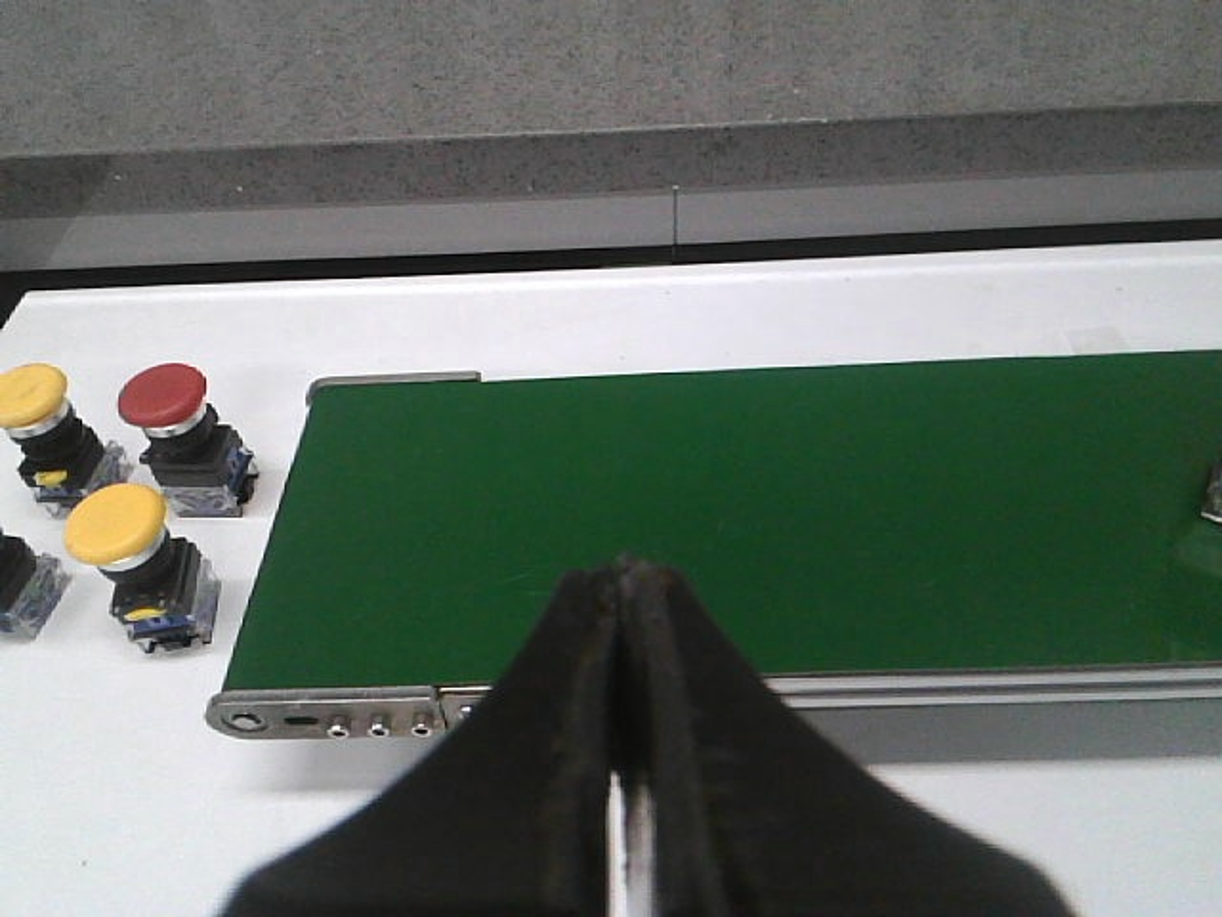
Which of the image's two halves, right or left, should you print if you want the red button at (159, 396) out of the print? -> right
To centre the yellow button at (117, 524) by trimming the frame, which side should I trim, right or left? -> right
